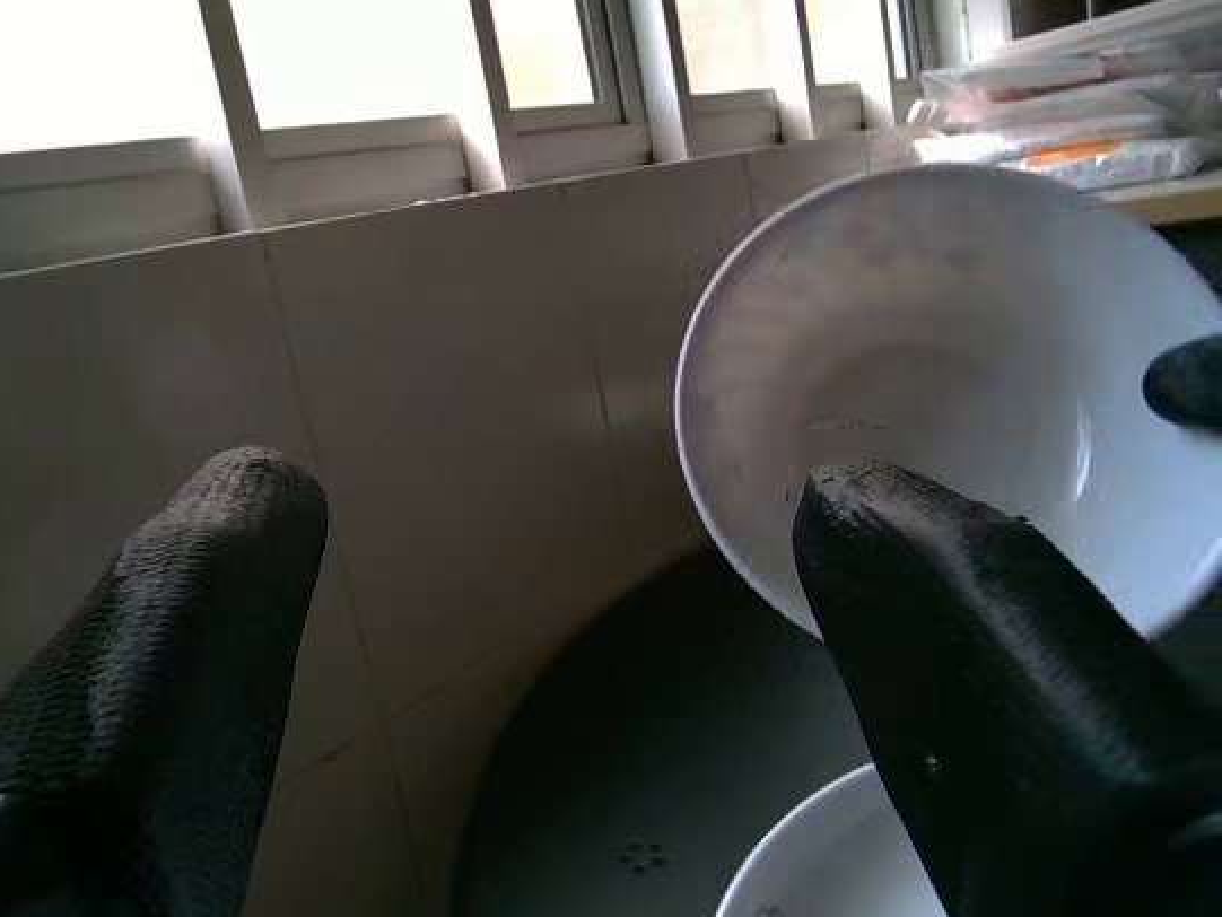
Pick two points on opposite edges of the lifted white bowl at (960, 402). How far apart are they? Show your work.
Actual span ≈ 12.3 cm
Endpoints: (674, 402), (1144, 402)
Span in pixels = 1144 - 674 = 470 px
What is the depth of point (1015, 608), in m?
0.067
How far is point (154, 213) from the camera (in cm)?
45.7
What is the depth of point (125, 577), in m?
0.071
